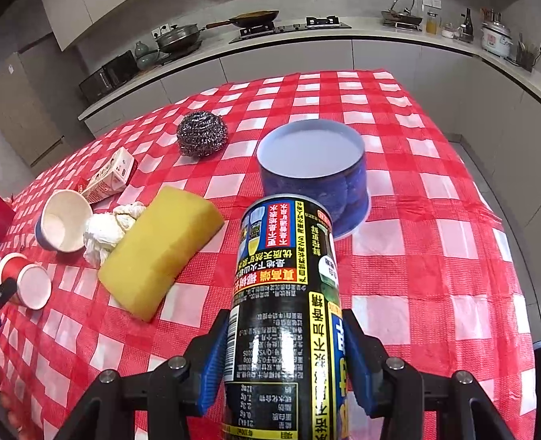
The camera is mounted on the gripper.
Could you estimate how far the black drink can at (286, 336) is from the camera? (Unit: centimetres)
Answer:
7.6 centimetres.
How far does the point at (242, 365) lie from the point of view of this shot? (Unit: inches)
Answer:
2.9 inches.
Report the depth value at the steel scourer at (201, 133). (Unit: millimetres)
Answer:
236 millimetres.
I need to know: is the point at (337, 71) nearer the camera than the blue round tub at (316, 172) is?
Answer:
No.
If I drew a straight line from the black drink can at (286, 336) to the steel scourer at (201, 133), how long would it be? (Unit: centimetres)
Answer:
21.8 centimetres.
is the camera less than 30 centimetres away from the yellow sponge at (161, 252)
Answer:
Yes.
